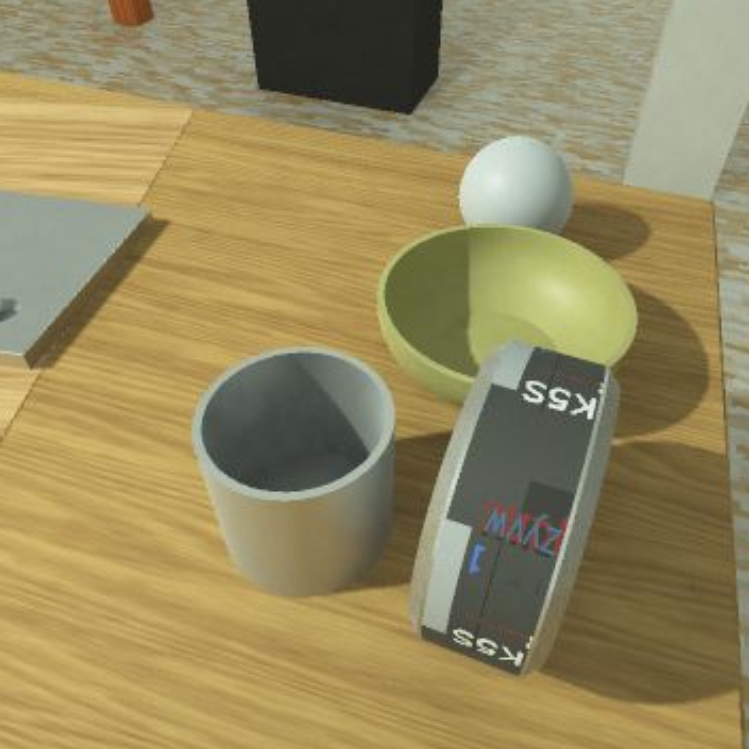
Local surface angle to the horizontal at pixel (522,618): 70 deg
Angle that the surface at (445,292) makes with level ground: 40 deg
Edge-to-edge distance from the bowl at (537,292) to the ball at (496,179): 9 mm
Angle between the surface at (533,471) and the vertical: 66 deg
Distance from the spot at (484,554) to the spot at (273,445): 110 mm
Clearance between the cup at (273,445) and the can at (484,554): 20 mm
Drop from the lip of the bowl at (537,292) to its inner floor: 32 mm
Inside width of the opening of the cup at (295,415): 51 mm
